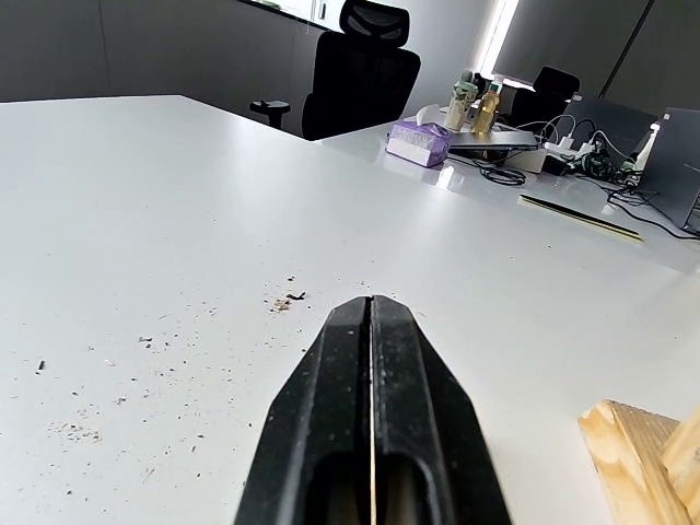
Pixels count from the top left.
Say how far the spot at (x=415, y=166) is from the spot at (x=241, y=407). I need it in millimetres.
580 mm.
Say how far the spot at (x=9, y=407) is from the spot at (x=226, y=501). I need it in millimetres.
99 mm.
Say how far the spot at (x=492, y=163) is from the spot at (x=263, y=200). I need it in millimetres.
678 mm.
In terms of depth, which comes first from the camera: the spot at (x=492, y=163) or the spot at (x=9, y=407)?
The spot at (x=9, y=407).
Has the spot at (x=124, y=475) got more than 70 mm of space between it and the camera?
Yes.
